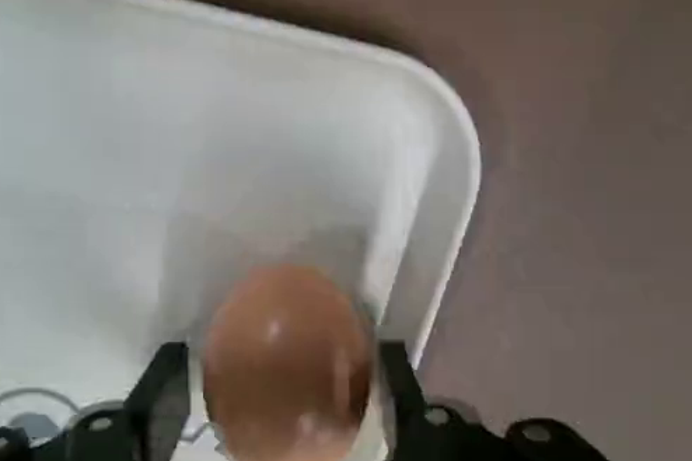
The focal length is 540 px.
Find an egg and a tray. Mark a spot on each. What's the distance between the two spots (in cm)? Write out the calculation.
Egg: pixel (289, 353), depth ≈ 13.5 cm
Tray: pixel (93, 147), depth ≈ 14.0 cm
Difference across the image ≈ 7.2 cm
Depth difference = 14.0 − 13.5 = 0.5 cm
Total distance = √(difference across the image² + depth difference²) = √(7.2² + 0.5²) = 7.2 cm
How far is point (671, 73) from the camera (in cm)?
15.5
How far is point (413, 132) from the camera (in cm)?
14.9
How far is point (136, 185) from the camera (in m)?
0.14
